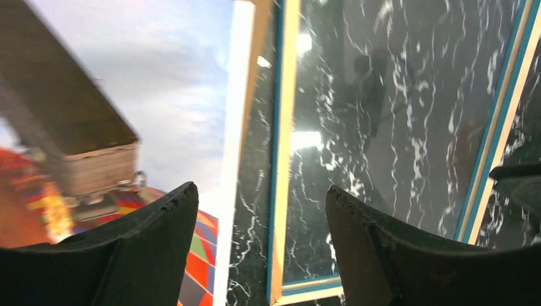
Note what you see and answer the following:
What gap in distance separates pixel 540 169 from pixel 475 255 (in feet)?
0.921

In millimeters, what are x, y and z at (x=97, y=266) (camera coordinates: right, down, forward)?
(-38, 25, 61)

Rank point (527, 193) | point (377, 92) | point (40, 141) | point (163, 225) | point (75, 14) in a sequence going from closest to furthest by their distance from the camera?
point (163, 225) → point (527, 193) → point (75, 14) → point (40, 141) → point (377, 92)

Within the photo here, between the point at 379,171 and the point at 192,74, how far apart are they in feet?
0.872

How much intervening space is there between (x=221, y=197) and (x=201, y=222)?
3.9cm

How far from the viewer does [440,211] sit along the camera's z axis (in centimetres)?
42.0

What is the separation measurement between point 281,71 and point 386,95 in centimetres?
14.2

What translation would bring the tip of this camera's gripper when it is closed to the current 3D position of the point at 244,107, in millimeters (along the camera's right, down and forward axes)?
(-21, -70, 149)

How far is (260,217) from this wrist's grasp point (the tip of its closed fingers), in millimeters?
206

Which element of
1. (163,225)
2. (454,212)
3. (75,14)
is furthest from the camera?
(454,212)

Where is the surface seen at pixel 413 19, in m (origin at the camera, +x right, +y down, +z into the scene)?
(0.172, -0.158, 0.316)

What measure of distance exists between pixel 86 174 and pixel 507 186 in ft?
1.266

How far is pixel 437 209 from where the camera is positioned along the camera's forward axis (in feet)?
1.371

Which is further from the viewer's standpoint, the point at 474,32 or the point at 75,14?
the point at 474,32

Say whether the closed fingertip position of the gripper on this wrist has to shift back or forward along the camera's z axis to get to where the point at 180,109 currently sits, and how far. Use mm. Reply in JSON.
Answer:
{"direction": "forward", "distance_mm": 133}

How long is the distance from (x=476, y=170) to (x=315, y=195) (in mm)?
264

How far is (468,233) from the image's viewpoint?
445mm

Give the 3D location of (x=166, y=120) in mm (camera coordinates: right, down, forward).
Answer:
(-101, -37, 283)

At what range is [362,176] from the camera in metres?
0.365

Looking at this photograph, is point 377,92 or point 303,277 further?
point 303,277

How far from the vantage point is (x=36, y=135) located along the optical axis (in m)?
0.258

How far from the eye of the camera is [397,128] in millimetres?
356

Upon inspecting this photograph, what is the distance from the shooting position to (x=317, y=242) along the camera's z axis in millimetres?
381

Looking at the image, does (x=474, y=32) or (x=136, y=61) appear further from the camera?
(x=474, y=32)

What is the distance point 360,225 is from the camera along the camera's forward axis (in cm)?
9.5

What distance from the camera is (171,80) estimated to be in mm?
273

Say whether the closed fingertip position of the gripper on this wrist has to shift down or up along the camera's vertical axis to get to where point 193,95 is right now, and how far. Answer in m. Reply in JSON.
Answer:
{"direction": "up", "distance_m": 0.079}
